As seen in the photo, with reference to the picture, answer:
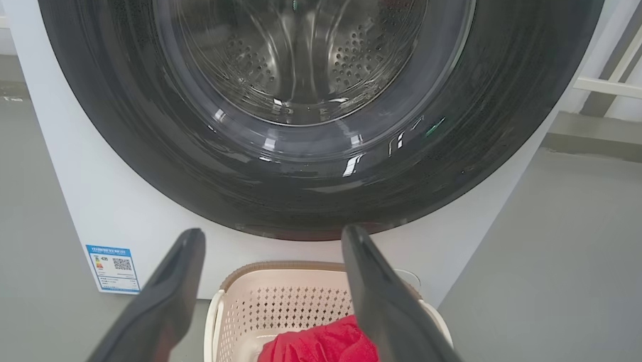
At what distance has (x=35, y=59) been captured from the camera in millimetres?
318

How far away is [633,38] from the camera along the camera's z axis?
123.7 centimetres

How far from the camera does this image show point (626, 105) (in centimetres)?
139.7

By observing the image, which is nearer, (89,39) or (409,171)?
(89,39)

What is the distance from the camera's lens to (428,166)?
1.393ft

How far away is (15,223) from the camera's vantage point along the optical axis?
58.2 cm

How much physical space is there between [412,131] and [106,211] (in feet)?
1.323

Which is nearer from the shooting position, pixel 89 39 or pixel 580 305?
pixel 89 39

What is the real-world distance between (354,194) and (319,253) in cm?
13.6

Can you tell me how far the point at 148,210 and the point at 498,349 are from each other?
2.135 ft

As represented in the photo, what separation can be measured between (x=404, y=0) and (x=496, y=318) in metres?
0.623

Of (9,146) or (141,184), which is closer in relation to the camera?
(141,184)

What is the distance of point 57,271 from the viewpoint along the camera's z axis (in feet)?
1.737

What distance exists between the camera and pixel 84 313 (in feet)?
1.593

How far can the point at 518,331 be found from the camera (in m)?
0.701

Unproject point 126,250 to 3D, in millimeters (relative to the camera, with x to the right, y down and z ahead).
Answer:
(-284, 101, 467)

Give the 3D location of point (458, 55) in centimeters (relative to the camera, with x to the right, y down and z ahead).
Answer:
(14.0, -12.8, 38.5)

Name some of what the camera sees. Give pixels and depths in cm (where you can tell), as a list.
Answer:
- glass (300, 40)
- door (528, 110): 37.9 cm
